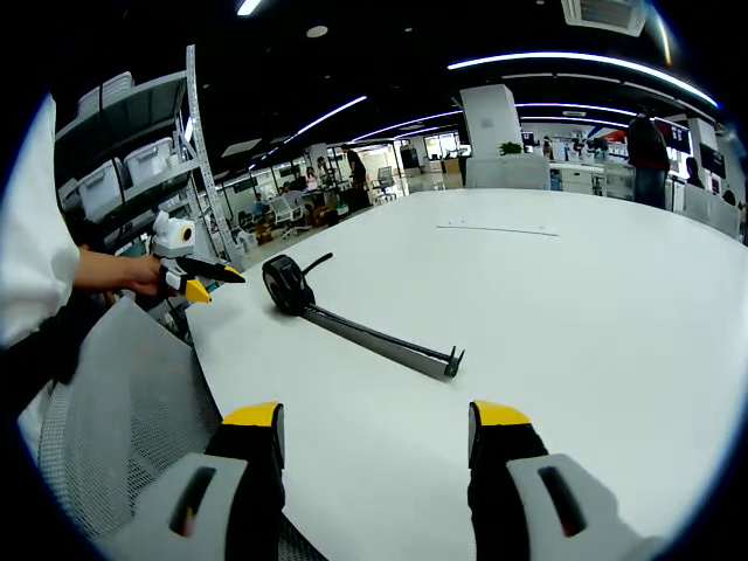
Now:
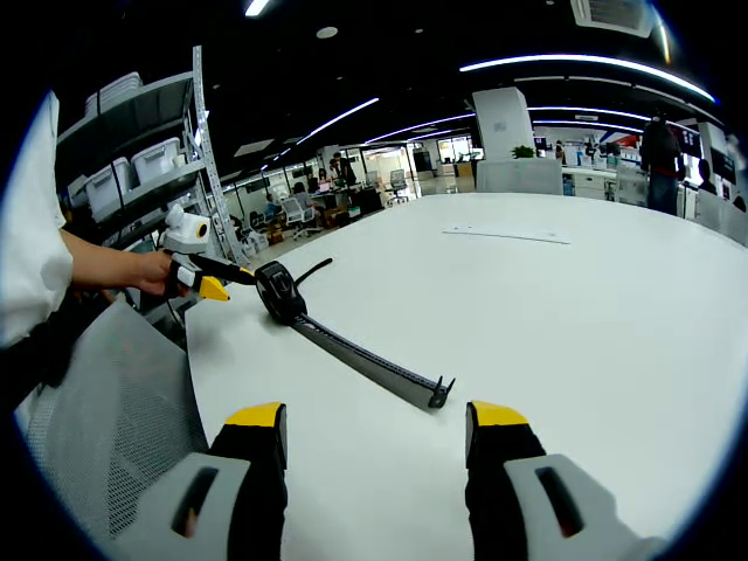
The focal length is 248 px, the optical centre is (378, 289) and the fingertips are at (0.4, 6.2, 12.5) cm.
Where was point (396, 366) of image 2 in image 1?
[410, 344]
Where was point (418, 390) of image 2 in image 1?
[433, 363]
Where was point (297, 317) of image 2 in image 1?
[306, 307]
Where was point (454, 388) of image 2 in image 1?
[464, 358]
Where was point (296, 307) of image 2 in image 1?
[305, 298]
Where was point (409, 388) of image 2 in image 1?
[423, 361]
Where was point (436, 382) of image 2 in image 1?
[449, 354]
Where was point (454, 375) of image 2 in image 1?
[464, 348]
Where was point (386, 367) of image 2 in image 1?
[401, 345]
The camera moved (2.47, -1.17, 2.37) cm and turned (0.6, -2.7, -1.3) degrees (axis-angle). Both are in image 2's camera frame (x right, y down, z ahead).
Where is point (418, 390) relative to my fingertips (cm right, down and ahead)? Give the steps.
In image 1: (433, 363)
Lens distortion: small
Without the rotation = (433, 363) rotated by (-0.6, 2.7, 1.3) degrees = (444, 368)
Parallax in x = 444 − 418 = 26 px
Pixels from centre = 444 − 378 = 66 px
Depth = (focal length × move right − pixels from centre × move ahead) ÷ parallax = (248 × 2.47 − 66 × 2.37) ÷ 26 = (612.56 − 156.42) ÷ 26 = 456.14 ÷ 26 = 17.5 cm
Right of the camera ≈ 3.1 cm
Down from the camera ≈ 7.8 cm
Offset = (right, down, depth) − fingertips = (3.1, 7.8, 17.5) − (0.4, 6.2, 12.5) = (2.7, 1.6, 5.0) cm
Between the fingers? no
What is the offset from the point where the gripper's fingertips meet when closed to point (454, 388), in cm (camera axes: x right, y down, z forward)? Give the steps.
In image 1: (464, 358)
Lens distortion: too large to triangulate
Estimated depth ≈ 18.5 cm
Right of the camera ≈ 6.2 cm
Down from the camera ≈ 8.1 cm
Offset = (right, down, depth) − fingertips = (6.2, 8.1, 18.5) − (0.4, 6.2, 12.5) = (5.8, 1.9, 6.0) cm
Between the fingers? no
